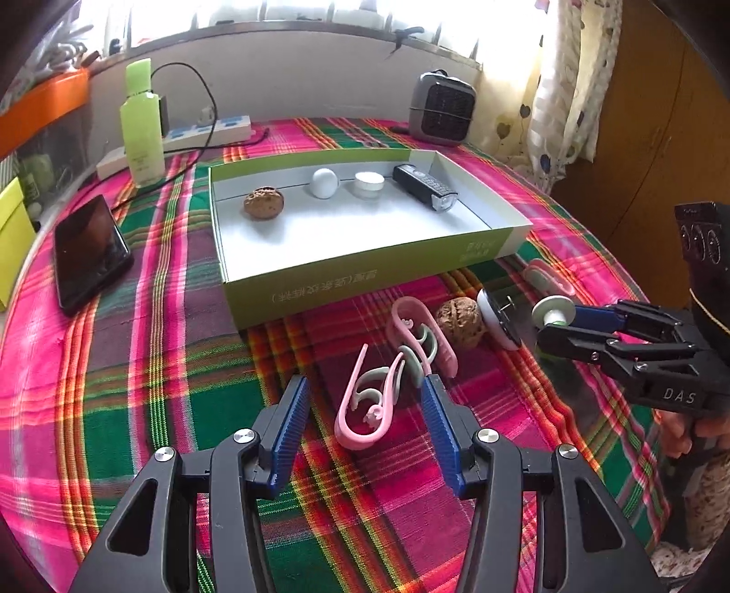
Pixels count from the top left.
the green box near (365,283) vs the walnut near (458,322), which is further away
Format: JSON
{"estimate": "green box"}
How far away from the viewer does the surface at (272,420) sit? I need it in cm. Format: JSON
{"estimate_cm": 8.3}
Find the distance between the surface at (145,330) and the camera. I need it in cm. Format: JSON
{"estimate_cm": 12.7}
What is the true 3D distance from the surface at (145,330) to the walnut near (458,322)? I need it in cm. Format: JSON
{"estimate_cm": 17.5}
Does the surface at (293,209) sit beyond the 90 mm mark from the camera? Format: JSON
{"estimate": true}
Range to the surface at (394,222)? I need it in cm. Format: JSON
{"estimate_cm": 22.3}
